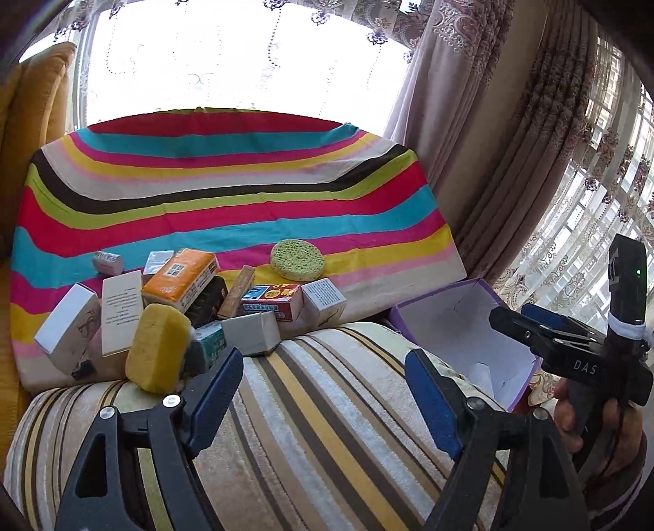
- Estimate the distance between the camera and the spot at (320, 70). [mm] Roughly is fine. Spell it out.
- five hundred thirty-six millimetres
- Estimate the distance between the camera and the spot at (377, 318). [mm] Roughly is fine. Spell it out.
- three hundred forty-five millimetres
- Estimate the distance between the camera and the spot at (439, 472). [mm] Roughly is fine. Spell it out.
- one hundred three millimetres
